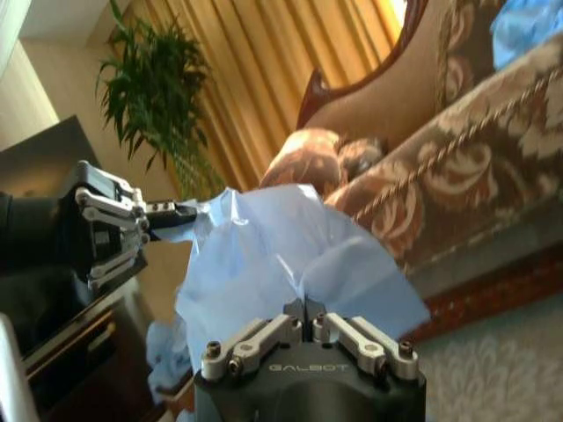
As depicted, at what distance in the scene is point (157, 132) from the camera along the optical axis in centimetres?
194.5

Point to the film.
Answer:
(281,255)

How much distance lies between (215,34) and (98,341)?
79.59 inches

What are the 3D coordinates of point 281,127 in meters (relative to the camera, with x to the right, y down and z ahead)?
(-0.028, -0.572, 2.465)

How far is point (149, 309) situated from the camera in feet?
7.382

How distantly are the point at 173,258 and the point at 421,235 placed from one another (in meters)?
2.304

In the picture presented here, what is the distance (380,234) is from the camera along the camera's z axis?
0.730 meters

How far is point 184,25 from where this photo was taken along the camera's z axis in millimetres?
2571

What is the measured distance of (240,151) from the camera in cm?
269.6

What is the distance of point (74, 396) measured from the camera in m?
1.765

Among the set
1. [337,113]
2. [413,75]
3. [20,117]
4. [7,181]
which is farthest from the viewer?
[20,117]

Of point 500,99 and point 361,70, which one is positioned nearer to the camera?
point 500,99

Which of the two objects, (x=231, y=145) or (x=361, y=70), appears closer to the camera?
(x=361, y=70)

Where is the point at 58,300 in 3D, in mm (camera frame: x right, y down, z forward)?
(-1480, 412, 1861)

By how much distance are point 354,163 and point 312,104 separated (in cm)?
62.4

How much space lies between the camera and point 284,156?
1.098 metres

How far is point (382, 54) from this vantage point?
200.2cm

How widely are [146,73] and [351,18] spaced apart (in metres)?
1.430
